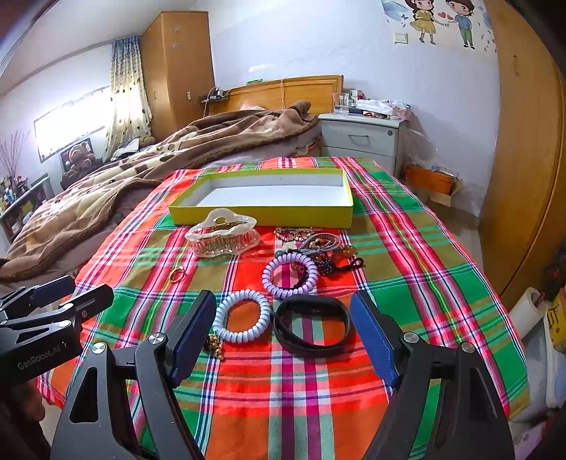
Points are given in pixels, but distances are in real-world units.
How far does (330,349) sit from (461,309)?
0.476 feet

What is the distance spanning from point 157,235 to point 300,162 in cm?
35.7

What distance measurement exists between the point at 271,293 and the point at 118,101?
111.85 inches

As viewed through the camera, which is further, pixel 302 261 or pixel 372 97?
pixel 372 97

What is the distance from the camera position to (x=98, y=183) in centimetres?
91.3

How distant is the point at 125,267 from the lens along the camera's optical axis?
0.250 metres

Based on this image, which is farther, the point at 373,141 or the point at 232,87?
the point at 232,87

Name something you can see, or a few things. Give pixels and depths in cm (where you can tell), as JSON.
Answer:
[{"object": "gold ring", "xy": [177, 275]}, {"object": "pale blue coil tie", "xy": [241, 320]}, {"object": "purple coil tie", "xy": [290, 274]}, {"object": "black band", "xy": [313, 327]}, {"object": "empty yellow box", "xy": [262, 213], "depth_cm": 28.8}, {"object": "wooden wardrobe", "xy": [524, 159]}]

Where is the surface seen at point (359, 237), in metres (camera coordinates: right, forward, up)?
(0.101, 0.269, 0.000)

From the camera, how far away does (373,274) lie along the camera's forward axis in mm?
214

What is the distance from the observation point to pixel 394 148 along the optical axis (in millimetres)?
830

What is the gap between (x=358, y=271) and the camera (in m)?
0.221

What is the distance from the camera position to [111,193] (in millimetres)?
638

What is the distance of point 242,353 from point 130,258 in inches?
9.03

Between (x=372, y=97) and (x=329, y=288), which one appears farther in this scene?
(x=372, y=97)

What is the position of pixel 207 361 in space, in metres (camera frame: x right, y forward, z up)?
(-0.061, 0.150, -0.101)

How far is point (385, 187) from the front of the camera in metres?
0.375

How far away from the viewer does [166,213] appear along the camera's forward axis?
0.371m
